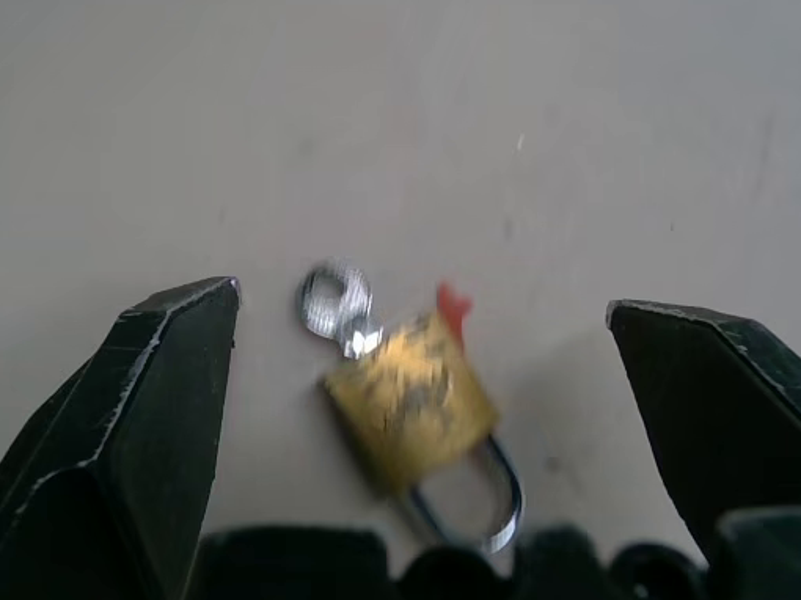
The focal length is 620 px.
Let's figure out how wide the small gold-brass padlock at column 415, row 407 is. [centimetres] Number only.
2.3
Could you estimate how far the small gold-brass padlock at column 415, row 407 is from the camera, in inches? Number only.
4.0
